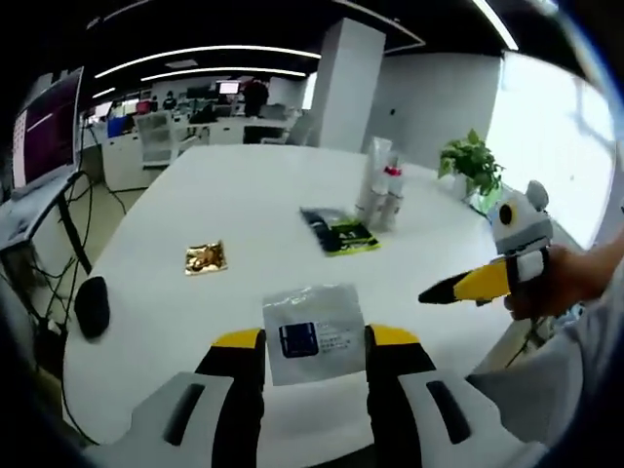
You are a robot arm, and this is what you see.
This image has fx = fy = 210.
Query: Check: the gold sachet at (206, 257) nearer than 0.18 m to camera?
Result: nope
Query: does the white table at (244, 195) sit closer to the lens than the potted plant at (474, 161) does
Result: yep
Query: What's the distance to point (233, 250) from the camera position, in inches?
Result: 12.0 in
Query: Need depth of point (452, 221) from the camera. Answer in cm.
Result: 57.3 cm
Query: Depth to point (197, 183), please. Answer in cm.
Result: 48.9 cm
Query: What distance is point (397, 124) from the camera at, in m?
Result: 2.737 m
